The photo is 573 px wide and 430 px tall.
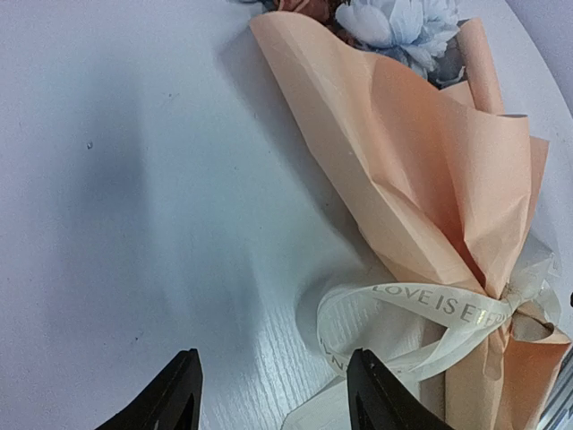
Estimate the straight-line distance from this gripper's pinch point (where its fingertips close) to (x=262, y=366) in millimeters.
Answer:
80

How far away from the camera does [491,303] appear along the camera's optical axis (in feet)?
0.457

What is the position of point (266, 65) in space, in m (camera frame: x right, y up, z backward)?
(-0.009, 0.108, -0.212)

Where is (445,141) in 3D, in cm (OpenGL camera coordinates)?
(8.1, 3.3, -13.0)

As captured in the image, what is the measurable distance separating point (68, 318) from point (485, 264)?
0.239 metres

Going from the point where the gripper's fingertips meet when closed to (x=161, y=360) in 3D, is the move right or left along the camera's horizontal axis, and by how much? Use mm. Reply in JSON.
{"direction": "left", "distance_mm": 66}

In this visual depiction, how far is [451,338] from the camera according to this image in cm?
13.9

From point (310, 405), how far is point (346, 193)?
0.131 m

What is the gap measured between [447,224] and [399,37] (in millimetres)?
107

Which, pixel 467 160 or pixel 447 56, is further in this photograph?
pixel 447 56

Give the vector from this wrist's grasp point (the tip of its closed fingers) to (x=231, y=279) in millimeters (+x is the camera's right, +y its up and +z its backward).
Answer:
(-27, 12, -76)

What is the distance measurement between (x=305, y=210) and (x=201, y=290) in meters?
0.080

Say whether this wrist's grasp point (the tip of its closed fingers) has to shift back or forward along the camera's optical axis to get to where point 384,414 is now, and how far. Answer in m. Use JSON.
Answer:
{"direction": "back", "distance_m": 0.032}

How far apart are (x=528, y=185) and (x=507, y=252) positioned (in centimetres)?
3.9

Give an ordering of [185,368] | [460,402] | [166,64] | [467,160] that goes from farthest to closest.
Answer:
1. [166,64]
2. [460,402]
3. [467,160]
4. [185,368]

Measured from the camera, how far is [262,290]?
0.173 meters

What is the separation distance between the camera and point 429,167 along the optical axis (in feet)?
0.469

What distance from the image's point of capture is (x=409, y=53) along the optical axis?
0.479 feet

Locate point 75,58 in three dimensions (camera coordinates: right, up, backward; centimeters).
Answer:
(-15.1, 11.2, -17.3)

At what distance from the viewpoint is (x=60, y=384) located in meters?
0.126

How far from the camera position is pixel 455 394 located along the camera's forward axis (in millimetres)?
152

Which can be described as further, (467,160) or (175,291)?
(175,291)

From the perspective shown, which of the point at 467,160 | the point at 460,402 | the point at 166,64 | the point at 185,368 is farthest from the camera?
the point at 166,64

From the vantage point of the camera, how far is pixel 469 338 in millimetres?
140

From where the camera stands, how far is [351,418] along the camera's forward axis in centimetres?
8.9

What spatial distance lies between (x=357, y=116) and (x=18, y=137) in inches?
8.49
